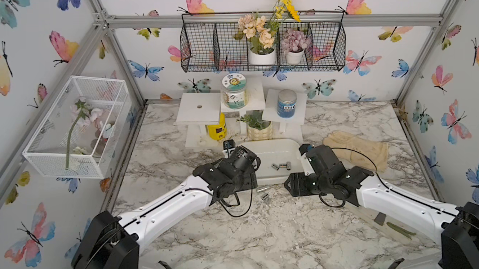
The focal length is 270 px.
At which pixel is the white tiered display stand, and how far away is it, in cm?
(197, 111), 99.1 cm
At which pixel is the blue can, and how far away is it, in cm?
(286, 101), 90.6 cm
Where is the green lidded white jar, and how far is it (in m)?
(234, 85), 0.841 m
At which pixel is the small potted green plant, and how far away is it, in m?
(257, 130), 1.008 m
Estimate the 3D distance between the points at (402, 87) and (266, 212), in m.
0.824
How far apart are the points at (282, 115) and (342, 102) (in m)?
0.405
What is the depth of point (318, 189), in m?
0.723
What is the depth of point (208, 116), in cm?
96.8
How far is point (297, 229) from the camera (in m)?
0.879
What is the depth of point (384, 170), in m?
1.001
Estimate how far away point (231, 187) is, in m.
0.619
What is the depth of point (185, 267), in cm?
80.7
